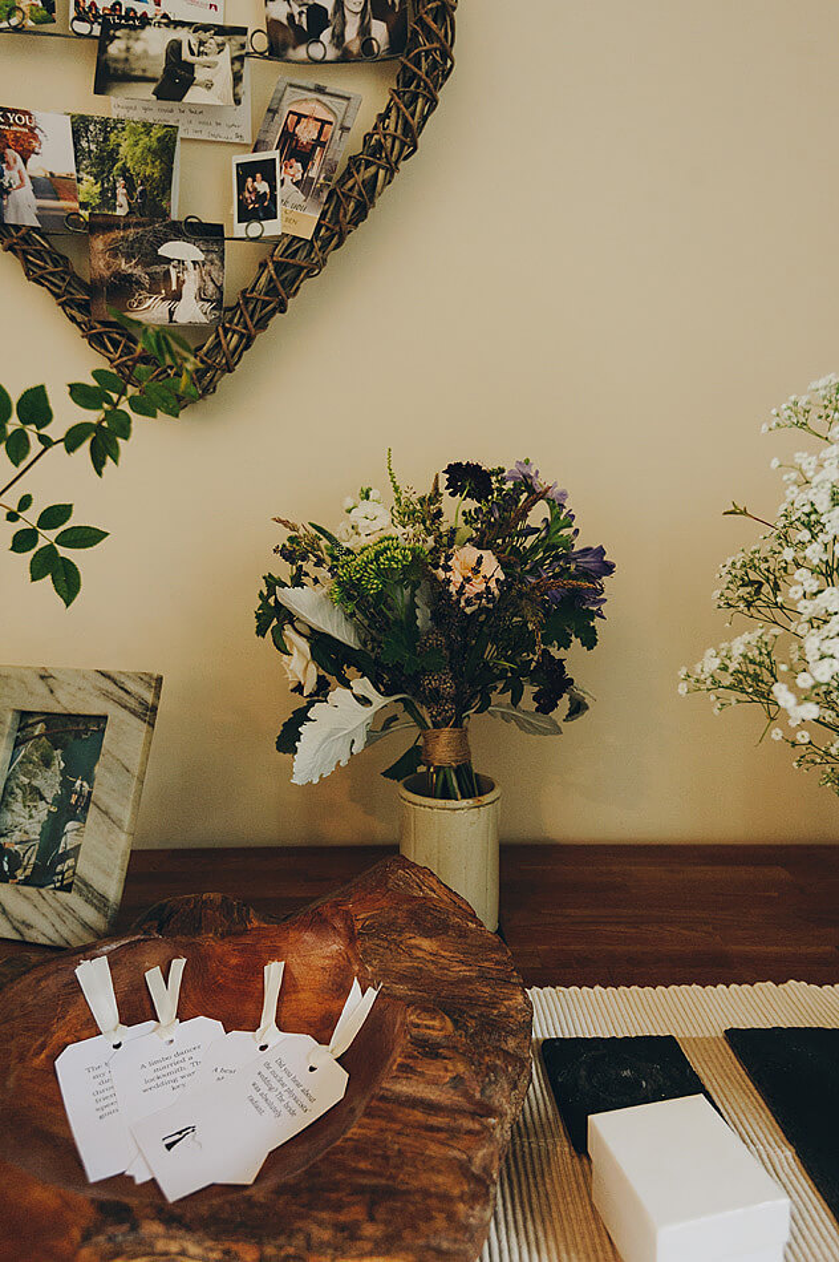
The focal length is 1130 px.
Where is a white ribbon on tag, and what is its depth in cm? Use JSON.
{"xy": [166, 996], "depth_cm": 64.0}
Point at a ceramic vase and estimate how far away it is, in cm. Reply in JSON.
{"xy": [456, 841], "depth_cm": 80.6}
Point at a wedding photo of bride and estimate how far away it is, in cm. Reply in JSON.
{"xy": [173, 64], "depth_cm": 90.8}
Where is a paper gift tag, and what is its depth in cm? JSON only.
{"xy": [251, 1109], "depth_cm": 58.8}
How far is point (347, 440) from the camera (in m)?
0.982
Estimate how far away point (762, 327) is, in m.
0.986
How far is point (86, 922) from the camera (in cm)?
75.6
